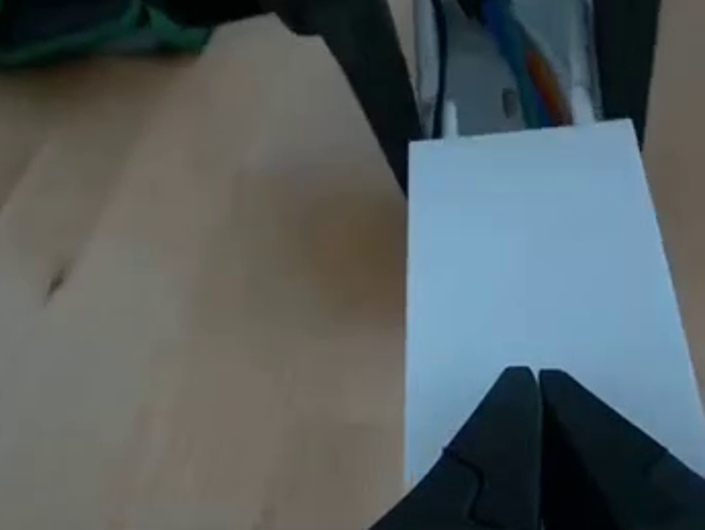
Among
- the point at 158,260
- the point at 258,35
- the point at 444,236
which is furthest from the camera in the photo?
the point at 258,35

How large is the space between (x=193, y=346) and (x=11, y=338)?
2.40 inches

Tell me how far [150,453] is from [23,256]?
9.5 centimetres

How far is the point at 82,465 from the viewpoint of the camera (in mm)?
186

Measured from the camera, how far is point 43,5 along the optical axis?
0.933ft

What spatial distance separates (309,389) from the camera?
179 millimetres

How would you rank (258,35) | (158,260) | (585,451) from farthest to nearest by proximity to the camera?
(258,35)
(158,260)
(585,451)

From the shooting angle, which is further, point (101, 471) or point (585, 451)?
point (101, 471)

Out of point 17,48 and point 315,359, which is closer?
point 315,359

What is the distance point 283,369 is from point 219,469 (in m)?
0.030

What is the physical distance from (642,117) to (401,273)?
0.078 meters

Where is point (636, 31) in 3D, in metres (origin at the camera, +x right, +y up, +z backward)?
(0.067, 0.055, -0.151)

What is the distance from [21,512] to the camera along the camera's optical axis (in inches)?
7.21

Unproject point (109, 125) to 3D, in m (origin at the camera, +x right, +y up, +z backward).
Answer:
(-0.089, 0.052, -0.271)

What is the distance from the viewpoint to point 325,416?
17.3cm

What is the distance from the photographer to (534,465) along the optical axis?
7.1cm

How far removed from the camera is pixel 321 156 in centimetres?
23.0

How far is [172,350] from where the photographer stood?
200 millimetres

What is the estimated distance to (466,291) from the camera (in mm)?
126

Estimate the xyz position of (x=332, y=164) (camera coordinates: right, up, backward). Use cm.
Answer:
(-0.6, 3.3, -22.7)

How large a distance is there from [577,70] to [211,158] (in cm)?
13.6

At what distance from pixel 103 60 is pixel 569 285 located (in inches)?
9.58

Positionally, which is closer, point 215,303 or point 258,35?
point 215,303
